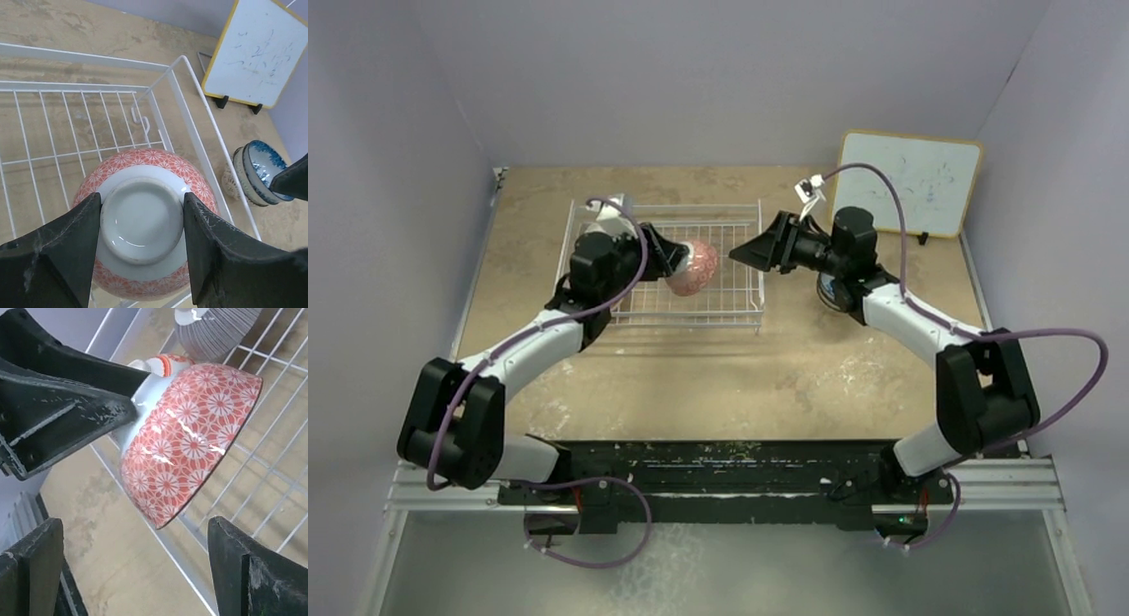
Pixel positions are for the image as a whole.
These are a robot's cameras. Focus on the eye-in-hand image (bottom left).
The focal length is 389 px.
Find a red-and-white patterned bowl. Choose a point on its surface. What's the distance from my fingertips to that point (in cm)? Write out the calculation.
Where the fingertips would meet: pixel (134, 523), depth ≈ 15.0 cm
Red-and-white patterned bowl: pixel (190, 431), depth ≈ 19.8 cm
Ahead = object depth − fingertip depth = 19.8 − 15.0 = 4.8 cm
Right of the fingertips ≈ 2.8 cm
Down from the fingertips ≈ -4.1 cm
Total distance = √(ahead² + right² + down²) = √(4.8² + 2.8² + (-4.1)²) = 6.9 cm
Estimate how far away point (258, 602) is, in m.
0.086
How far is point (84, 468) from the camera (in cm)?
66.8
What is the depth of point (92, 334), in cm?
70.0
